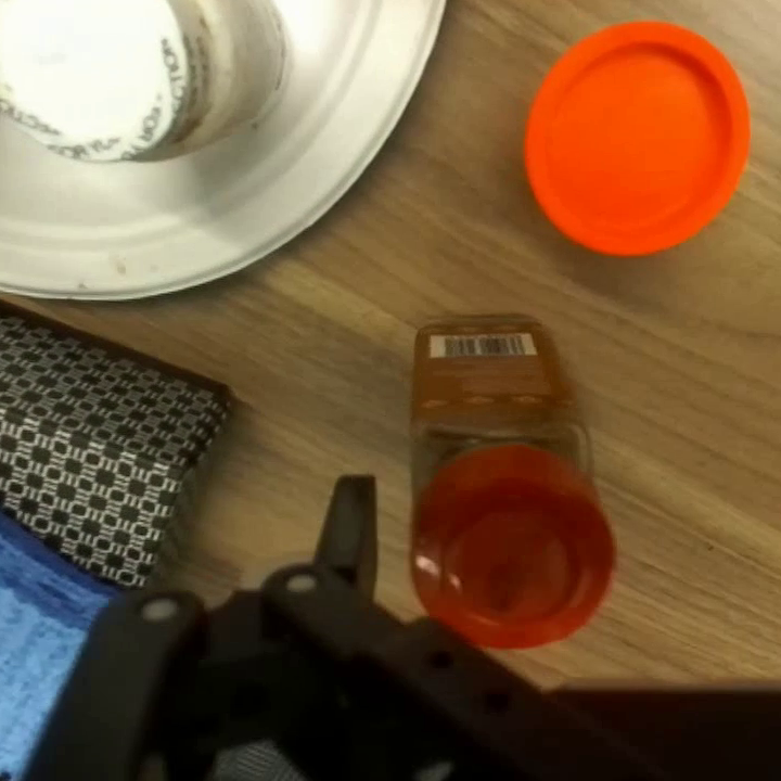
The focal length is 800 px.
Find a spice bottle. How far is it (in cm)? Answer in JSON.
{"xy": [512, 554], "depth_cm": 16.5}
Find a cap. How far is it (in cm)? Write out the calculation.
Position in the image: (638, 133)
Endpoints: (526, 138), (749, 138)
Size in the image = 749 - 526 = 223 px
Actual size ≈ 5.1 cm
Distance = focal length · actual size / size in the image = 800 · 5.1 / 223 = 18.3 cm
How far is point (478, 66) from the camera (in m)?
0.227
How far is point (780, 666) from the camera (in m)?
0.315
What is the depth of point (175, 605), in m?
0.107
